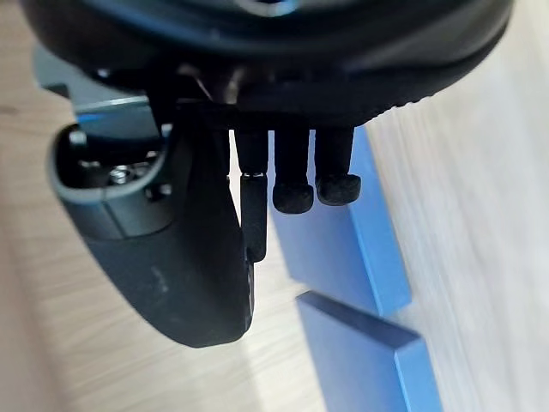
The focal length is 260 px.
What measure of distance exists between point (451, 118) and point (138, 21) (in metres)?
0.151

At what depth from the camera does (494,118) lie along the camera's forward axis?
12.0cm

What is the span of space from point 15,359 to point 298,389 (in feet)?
1.260

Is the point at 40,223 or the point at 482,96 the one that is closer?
the point at 482,96

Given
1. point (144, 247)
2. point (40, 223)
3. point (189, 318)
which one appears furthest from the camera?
point (40, 223)

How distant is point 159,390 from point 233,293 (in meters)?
0.405

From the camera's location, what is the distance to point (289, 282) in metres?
0.433

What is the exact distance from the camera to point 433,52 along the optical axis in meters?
0.046

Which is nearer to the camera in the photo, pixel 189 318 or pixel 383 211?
pixel 189 318

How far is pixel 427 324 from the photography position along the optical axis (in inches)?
7.53

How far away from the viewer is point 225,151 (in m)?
0.110

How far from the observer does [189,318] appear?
0.265 feet

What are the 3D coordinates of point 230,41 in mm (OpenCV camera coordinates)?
(-7, -26, 40)

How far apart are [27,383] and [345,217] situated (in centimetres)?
42.9

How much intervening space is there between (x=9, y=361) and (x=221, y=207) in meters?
0.418

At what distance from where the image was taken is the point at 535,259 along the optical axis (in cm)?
12.0

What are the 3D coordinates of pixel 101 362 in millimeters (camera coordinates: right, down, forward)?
(-247, 216, 360)

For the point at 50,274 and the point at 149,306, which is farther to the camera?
the point at 50,274

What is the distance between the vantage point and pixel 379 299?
0.190 meters

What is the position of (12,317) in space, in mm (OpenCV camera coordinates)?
(-329, 135, 314)

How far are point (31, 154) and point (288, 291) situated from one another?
0.419m

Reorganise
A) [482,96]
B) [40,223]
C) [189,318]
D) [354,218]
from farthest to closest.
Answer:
[40,223] → [354,218] → [482,96] → [189,318]

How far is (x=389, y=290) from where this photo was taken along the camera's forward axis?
19.1 centimetres
